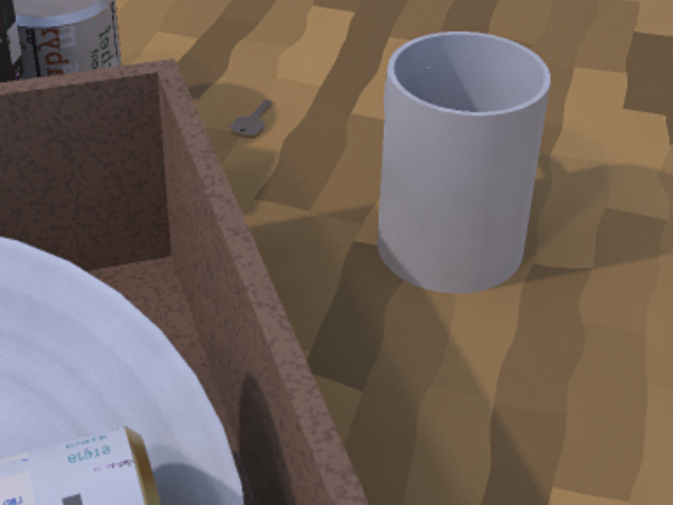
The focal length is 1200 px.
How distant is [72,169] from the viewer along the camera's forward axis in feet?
2.001

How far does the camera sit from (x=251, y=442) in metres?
0.519

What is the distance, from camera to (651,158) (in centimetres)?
75.6

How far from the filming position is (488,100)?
0.663 metres

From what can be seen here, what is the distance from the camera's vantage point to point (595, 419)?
0.583m
